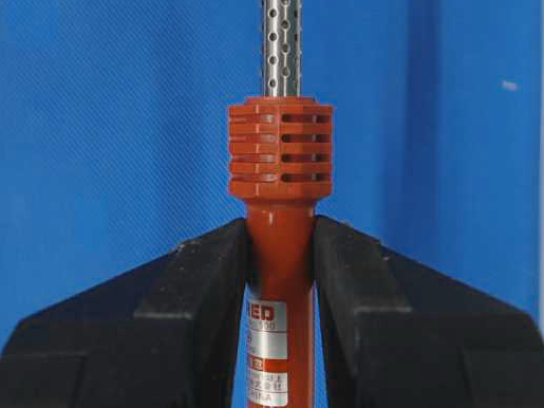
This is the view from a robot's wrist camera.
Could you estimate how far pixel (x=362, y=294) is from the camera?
0.095 metres
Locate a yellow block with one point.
I can't spot any yellow block.
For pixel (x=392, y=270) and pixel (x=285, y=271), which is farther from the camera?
pixel (x=285, y=271)
